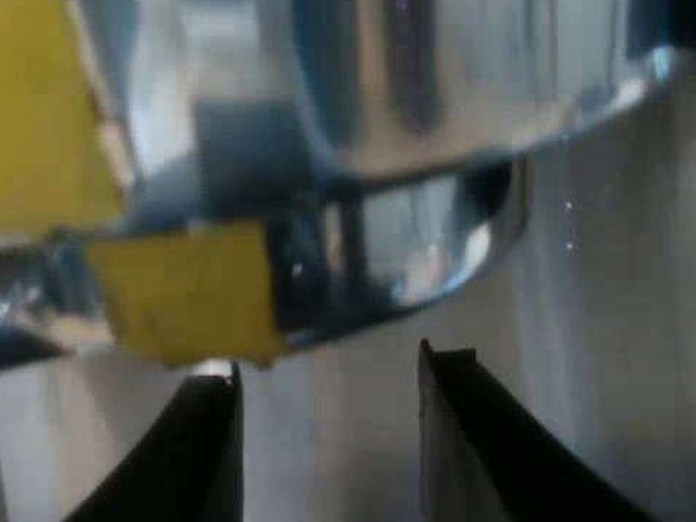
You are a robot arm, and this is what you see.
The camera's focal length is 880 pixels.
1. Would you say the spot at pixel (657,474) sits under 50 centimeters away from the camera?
yep
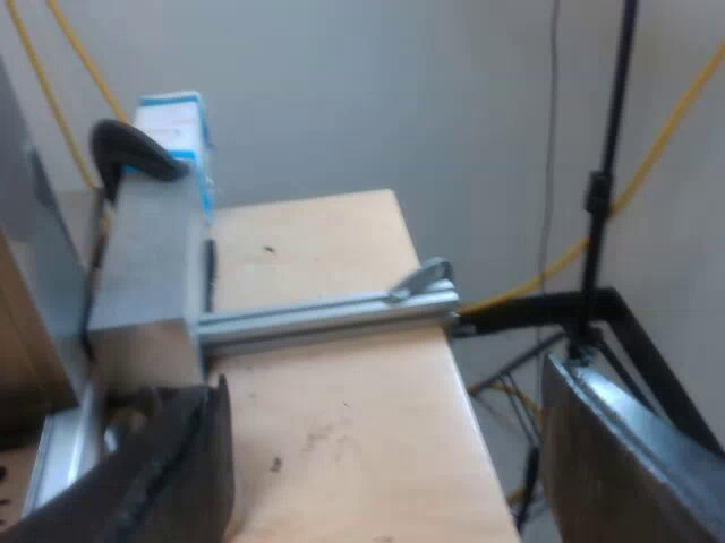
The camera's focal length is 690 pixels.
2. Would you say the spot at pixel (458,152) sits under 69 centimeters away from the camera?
nope
